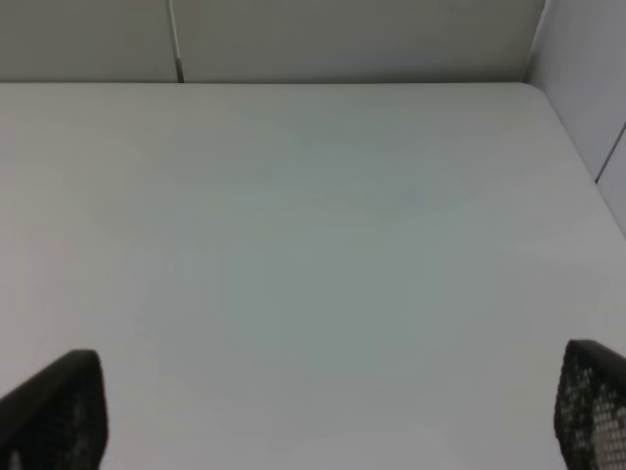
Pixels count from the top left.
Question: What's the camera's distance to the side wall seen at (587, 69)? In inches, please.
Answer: It's 21.9 in away.

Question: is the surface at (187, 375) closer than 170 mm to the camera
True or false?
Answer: false

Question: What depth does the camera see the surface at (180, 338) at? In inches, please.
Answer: Its depth is about 16.8 in.

